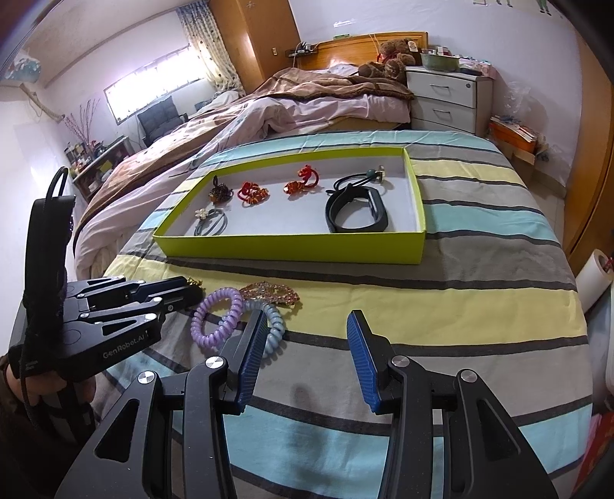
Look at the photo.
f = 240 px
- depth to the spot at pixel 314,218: 23.1 centimetres.
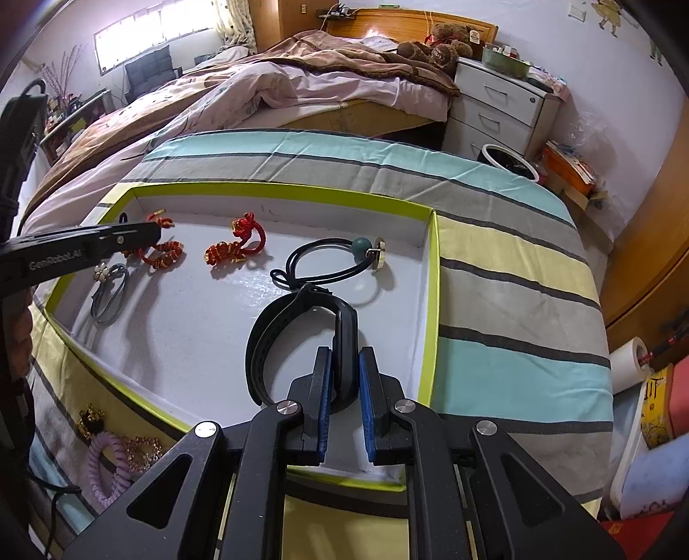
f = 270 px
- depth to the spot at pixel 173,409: 11.2 centimetres.
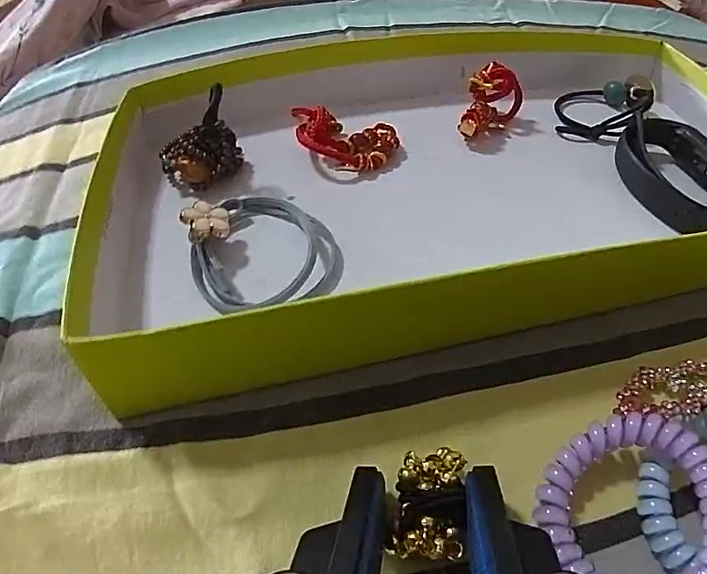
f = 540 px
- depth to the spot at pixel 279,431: 13.6 centimetres.
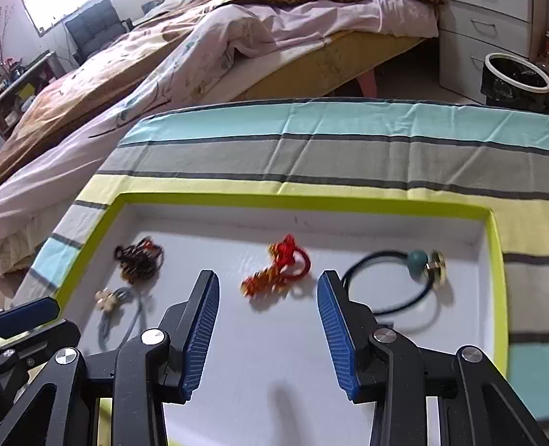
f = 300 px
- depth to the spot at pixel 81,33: 173.4 centimetres.
